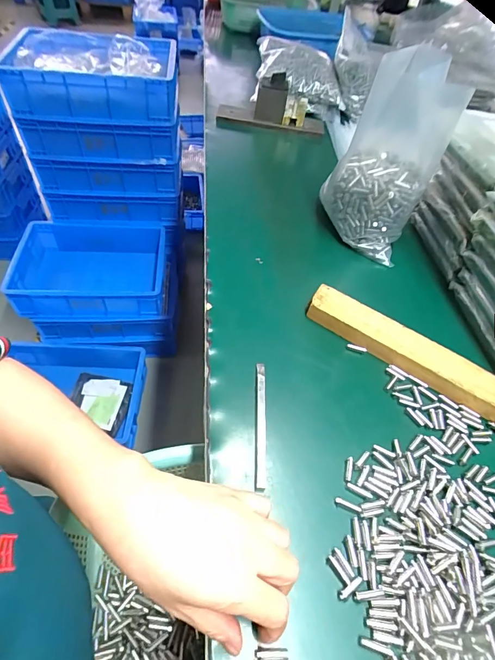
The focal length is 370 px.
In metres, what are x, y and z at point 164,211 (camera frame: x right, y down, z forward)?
(-0.259, -0.369, 1.153)

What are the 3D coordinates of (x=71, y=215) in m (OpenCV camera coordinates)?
(-0.540, -0.353, 1.139)

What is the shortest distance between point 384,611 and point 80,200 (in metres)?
1.19

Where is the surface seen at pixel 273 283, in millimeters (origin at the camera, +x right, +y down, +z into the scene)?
(33, -59, 475)

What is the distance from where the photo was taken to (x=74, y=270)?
4.024ft

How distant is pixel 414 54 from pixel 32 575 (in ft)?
1.78

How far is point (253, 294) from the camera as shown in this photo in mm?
460

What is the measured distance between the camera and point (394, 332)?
406 mm

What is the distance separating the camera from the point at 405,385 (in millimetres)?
386

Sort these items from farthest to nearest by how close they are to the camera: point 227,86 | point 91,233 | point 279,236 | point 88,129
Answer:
point 91,233
point 88,129
point 227,86
point 279,236

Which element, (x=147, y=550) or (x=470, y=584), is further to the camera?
(x=470, y=584)

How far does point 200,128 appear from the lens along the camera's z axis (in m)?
2.04

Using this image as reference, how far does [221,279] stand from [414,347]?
0.768ft

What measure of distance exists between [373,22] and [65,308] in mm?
1396

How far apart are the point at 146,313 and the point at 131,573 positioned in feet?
3.02

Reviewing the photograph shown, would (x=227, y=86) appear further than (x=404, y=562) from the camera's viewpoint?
Yes

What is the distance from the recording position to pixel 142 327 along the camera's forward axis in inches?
44.08

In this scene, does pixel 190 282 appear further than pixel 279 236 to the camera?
Yes

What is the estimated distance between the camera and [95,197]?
110.8cm

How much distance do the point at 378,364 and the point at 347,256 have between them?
17.9 centimetres

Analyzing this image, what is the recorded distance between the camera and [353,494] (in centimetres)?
31.4

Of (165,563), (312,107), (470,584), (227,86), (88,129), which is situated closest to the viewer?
(165,563)

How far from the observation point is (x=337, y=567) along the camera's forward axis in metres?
0.28
